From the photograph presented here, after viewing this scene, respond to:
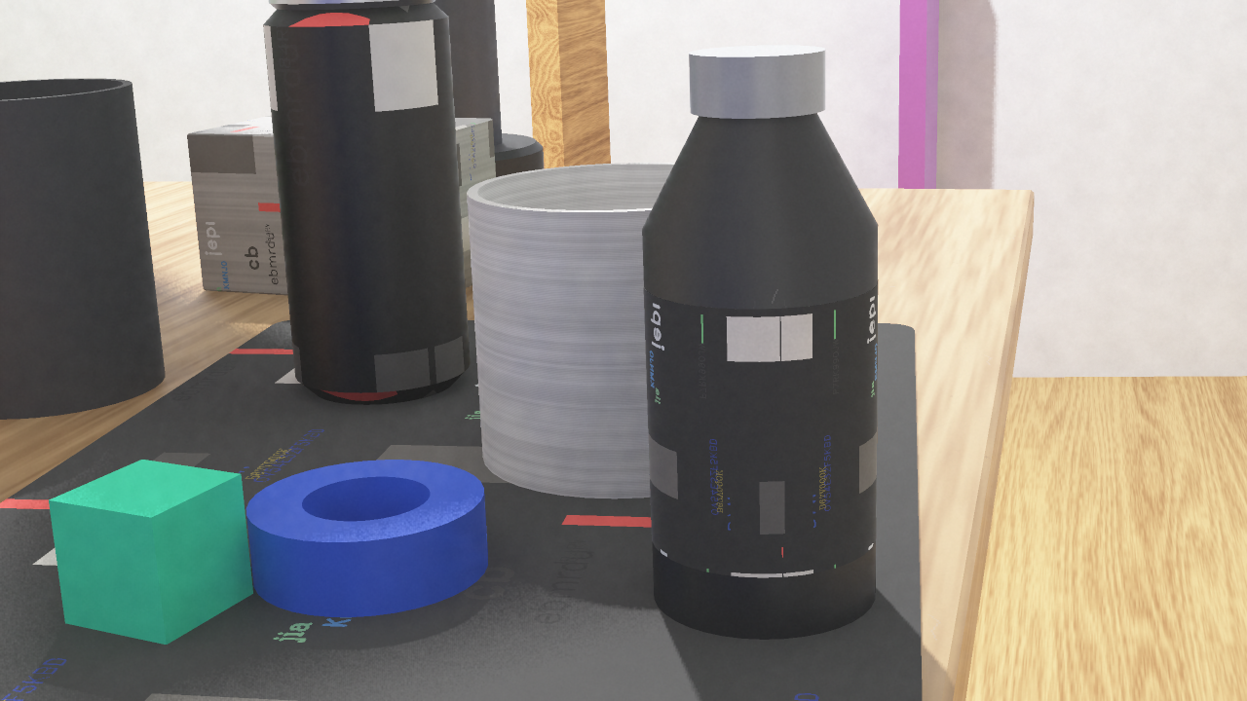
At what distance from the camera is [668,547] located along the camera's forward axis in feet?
1.207

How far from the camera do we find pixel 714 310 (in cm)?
34.3

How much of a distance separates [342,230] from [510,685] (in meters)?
0.226

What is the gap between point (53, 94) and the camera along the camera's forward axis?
59.8cm

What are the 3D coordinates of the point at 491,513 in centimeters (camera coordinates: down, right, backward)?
(4.5, -3.6, -44.3)

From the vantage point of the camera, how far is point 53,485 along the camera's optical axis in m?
0.479

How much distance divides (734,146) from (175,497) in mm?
152

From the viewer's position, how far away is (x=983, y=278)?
70.7 cm

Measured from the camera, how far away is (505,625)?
0.372 metres

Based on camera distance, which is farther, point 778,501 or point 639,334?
point 639,334

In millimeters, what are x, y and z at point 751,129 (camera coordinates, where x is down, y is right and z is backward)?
(-47, 27, -343)

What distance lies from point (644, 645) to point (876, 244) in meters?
0.103

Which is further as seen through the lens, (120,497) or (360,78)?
(360,78)

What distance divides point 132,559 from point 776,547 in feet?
0.481

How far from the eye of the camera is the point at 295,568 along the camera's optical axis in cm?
38.0

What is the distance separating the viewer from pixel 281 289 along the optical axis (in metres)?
0.723

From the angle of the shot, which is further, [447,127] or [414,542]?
[447,127]
